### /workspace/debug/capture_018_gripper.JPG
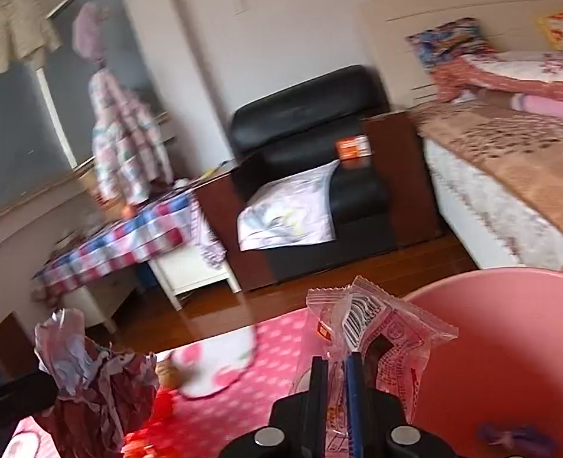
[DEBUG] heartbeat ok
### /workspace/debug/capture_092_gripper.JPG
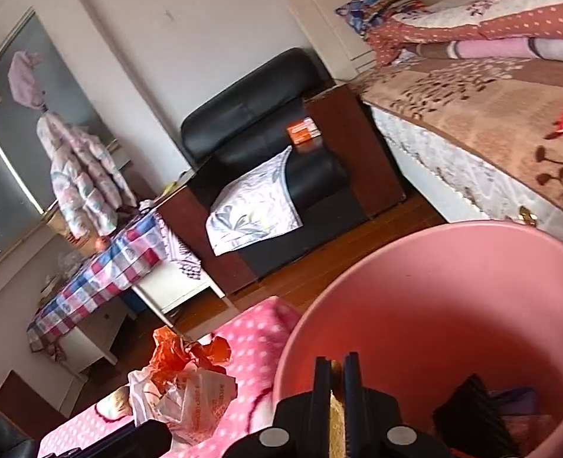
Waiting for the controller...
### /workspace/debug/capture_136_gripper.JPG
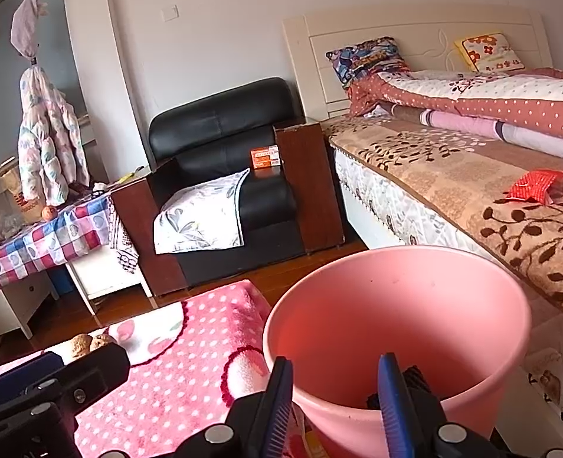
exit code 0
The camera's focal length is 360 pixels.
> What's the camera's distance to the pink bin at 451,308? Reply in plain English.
It's 1.2 feet away.
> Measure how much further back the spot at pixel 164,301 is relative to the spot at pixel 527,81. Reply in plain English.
Something like 3.3 feet.
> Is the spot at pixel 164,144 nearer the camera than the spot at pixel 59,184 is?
no
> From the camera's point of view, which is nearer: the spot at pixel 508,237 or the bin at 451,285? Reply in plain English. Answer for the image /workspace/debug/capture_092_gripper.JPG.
Looks like the spot at pixel 508,237.
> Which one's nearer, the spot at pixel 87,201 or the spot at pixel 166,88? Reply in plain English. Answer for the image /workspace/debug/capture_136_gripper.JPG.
I'd say the spot at pixel 87,201.
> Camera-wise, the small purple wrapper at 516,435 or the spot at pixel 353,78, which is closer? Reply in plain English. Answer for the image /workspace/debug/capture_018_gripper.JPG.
The small purple wrapper at 516,435 is closer.
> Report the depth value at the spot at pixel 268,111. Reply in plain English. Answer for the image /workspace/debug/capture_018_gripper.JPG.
Somewhere near 6.2 feet.
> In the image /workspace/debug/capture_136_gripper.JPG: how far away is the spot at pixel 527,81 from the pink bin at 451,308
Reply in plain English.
Close to 1.8 feet.
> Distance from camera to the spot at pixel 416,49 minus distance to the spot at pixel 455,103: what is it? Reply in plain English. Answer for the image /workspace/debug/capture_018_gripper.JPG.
That's about 0.9 feet.
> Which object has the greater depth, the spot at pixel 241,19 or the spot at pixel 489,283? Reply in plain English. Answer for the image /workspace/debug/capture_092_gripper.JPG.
The spot at pixel 241,19, it's more distant.
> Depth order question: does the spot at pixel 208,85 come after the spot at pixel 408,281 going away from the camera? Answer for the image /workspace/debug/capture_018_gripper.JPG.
yes
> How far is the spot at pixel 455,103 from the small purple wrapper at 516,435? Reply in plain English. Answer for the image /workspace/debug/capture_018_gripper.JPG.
Roughly 4.5 feet in a straight line.
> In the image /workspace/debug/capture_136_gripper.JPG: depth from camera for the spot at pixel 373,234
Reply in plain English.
It's 3.8 feet away.
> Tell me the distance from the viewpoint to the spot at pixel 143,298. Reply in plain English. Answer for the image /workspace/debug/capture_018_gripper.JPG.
Estimated at 7.3 feet.
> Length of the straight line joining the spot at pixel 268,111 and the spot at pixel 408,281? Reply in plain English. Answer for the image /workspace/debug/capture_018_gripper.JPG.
It's about 3.8 feet.
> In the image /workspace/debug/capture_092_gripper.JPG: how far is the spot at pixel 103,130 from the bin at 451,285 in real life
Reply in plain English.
Roughly 7.2 feet.
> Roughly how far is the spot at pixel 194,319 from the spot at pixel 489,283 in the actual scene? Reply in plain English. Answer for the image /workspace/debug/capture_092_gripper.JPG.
Looks like 5.4 feet.
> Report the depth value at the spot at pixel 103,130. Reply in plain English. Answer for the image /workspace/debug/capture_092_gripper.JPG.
6.5 feet from the camera.
